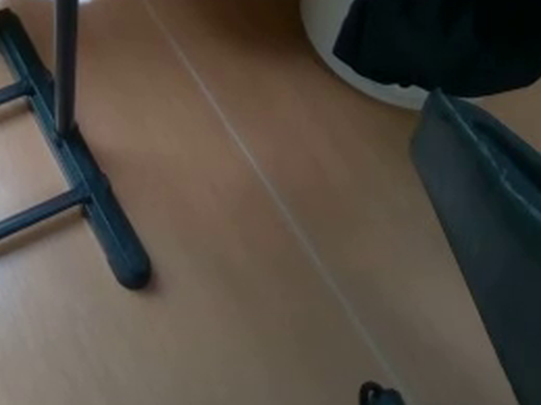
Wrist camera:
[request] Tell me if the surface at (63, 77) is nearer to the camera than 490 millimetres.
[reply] no
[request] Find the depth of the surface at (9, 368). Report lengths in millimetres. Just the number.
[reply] 689
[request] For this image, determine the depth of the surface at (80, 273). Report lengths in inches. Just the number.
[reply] 29.5
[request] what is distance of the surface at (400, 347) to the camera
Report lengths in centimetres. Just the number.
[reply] 82.4
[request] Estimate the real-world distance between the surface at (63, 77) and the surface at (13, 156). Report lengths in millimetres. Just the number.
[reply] 169
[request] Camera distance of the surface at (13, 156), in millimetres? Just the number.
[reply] 775
